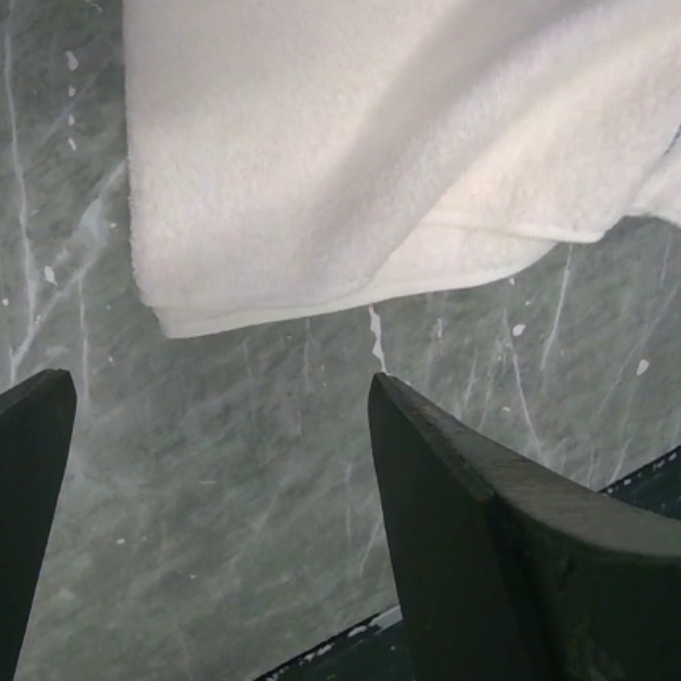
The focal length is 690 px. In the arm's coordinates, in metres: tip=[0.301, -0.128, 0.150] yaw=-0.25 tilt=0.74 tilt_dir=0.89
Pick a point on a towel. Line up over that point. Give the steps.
Towel: at (433, 91)
Going straight down, the gripper lands at: (108, 271)
Error right in the image ≈ 0.125 m
Error up in the image ≈ 0.073 m
Image right, in the arm's axes = (cos(yaw), sin(yaw)) = (cos(-0.25), sin(-0.25)) = (0.969, -0.247)
Image up, in the arm's axes = (-sin(yaw), cos(yaw)) = (0.247, 0.969)
Move = error right × image right + error up × image up = 0.125 × (0.969, -0.247) + 0.073 × (0.247, 0.969) = (0.139, 0.040) m
Goal = tip + move = (0.301, -0.128) + (0.139, 0.040) = (0.440, -0.088) m
Distance to move = √(0.139² + 0.040²) = 0.145 m
Already lined up (within 0.02 m)? 0.145 ≥ 0.02, so no
